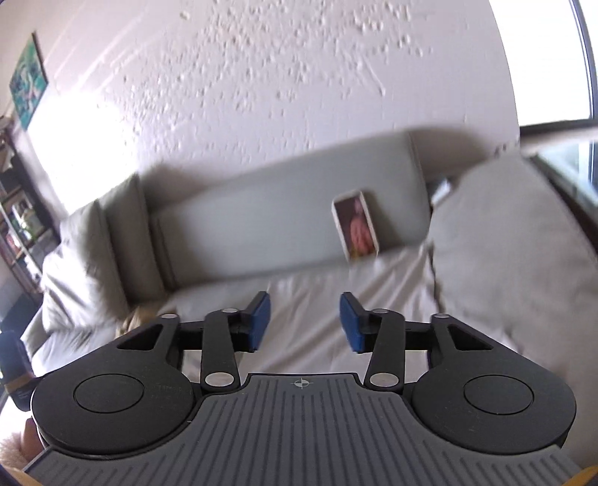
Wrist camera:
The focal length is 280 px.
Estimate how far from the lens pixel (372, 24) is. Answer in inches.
19.4 in
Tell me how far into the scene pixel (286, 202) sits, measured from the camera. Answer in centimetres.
68.8 cm
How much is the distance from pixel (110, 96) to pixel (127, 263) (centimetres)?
66.5 cm
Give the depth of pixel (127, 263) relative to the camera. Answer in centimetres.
92.9 cm
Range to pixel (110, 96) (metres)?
0.774 m
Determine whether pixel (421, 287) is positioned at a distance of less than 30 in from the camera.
yes
